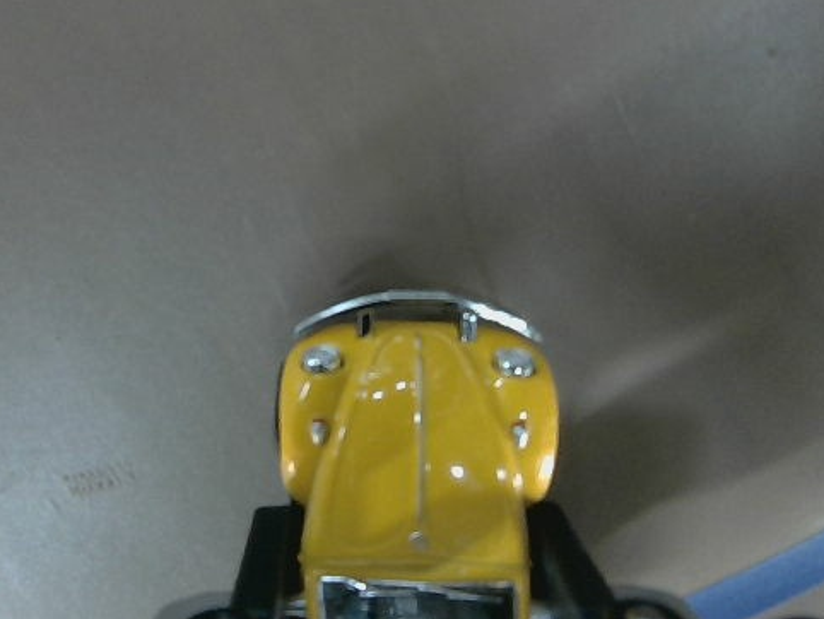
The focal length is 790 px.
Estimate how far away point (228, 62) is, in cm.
14.5
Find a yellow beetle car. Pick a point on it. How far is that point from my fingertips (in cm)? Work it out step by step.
Where the fingertips would meet: pixel (405, 555), depth ≈ 16.0 cm
Yellow beetle car: pixel (417, 395), depth ≈ 13.6 cm
Forward = object depth - fingertip depth = 13.6 - 16.0 = -2.4 cm
Right of the fingertips ≈ 0.0 cm
Down from the fingertips ≈ -3.6 cm
Total distance = √(forward² + right² + down²) = √((-2.4)² + 0.0² + (-3.6)²) = 4.3 cm
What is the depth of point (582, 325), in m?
0.15
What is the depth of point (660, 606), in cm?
11.3
